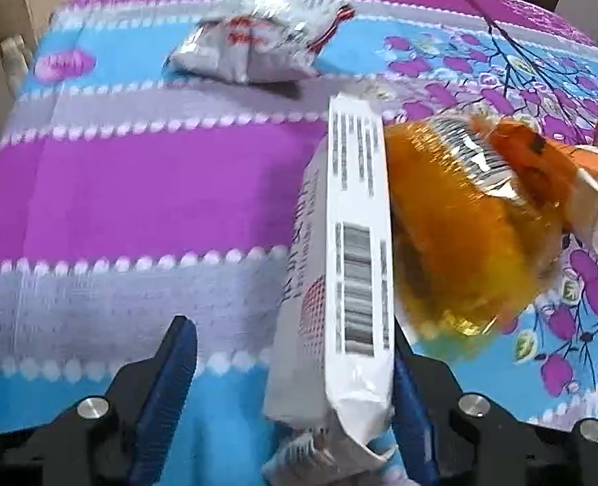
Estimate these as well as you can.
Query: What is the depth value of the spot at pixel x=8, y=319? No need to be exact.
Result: I'd estimate 13 centimeters.
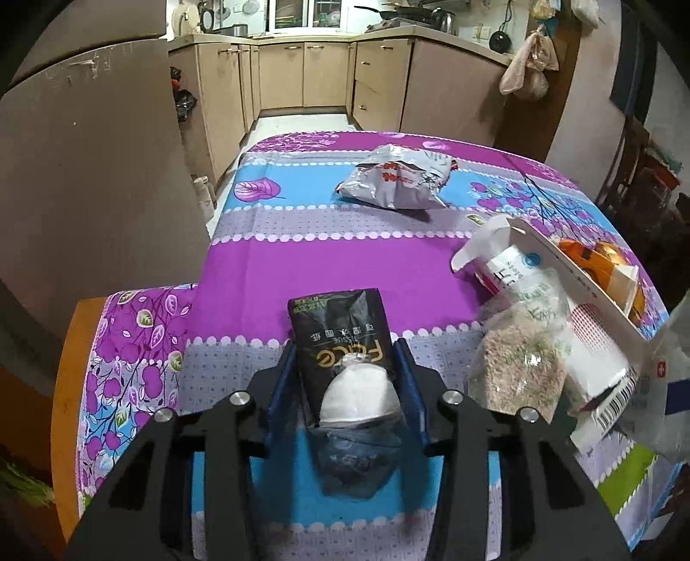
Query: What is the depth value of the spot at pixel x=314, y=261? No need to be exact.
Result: I'd estimate 17 centimeters.
